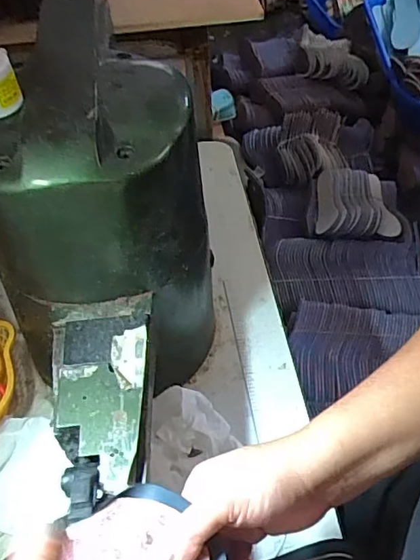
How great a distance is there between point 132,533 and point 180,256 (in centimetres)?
23.4

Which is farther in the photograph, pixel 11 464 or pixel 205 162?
pixel 205 162

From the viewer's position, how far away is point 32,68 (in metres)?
0.419

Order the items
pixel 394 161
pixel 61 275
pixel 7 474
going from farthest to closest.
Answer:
pixel 394 161
pixel 7 474
pixel 61 275

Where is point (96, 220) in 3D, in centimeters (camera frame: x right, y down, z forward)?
(-8.6, -4.5, 39.4)

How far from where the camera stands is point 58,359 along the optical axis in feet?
1.420

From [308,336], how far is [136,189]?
2.829 ft

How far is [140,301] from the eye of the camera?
1.503ft

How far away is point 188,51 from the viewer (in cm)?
81.7

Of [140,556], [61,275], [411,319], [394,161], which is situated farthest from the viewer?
[394,161]

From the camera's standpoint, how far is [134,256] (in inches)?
16.90

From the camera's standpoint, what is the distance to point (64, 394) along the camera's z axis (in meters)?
0.400

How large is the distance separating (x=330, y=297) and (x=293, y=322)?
12.1cm

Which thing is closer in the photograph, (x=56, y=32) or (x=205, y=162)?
(x=56, y=32)

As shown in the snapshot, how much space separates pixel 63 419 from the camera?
1.270ft

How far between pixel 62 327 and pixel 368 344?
2.853 ft

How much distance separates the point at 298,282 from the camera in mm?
1307

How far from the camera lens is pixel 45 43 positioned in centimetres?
45.2

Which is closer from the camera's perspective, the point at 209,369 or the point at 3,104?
the point at 3,104

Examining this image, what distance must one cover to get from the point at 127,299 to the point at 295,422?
0.841 ft

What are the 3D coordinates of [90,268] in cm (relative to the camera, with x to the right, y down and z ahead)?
(-9.9, -0.9, 42.8)

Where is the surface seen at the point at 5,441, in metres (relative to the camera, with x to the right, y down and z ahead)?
(-0.219, 0.173, 0.540)

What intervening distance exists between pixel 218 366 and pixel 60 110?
34.9cm
